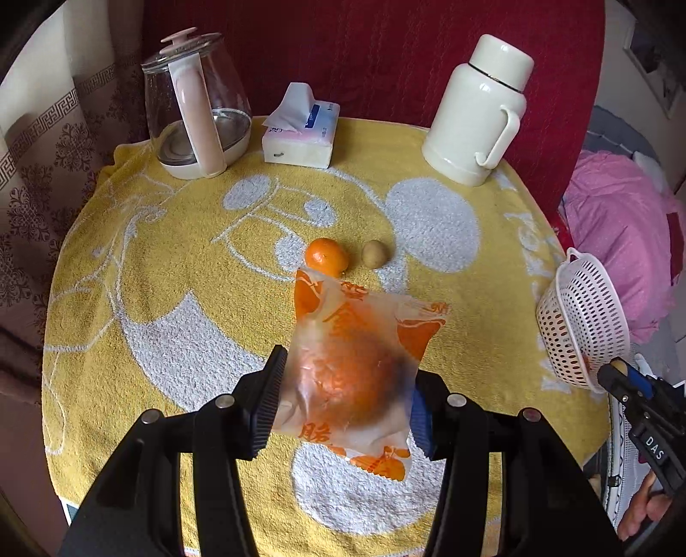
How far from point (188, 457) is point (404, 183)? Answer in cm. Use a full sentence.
Taking depth into account, point (404, 183) and point (188, 457) are 40.7 cm apart.
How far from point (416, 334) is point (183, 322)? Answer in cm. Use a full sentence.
Taking depth into account, point (183, 322) and point (416, 334) are 21.8 cm apart.
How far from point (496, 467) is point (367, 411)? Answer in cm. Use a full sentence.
Taking depth into account, point (367, 411) and point (496, 467) are 22.5 cm apart.
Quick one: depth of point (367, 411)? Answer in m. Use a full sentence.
Point (367, 411) lies at roughly 0.087 m from the camera.
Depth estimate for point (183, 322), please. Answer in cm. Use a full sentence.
Point (183, 322) lies at roughly 22.0 cm from the camera.
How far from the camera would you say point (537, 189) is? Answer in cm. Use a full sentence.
From where the picture was taken, point (537, 189) is about 84.9 cm away.
